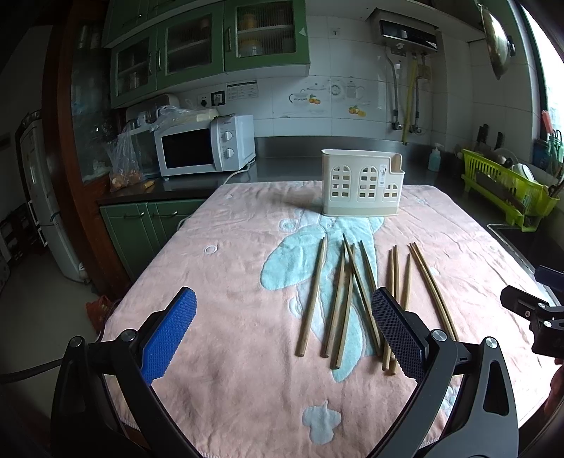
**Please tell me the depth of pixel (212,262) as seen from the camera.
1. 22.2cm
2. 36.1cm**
2. 36.1cm

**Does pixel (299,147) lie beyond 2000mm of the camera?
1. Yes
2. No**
2. No

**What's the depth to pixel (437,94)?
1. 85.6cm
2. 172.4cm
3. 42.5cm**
1. 85.6cm

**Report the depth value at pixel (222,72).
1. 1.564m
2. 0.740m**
2. 0.740m

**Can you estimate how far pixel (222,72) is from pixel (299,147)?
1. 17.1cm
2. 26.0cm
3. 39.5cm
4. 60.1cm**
4. 60.1cm

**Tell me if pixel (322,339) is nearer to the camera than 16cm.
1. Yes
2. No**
2. No

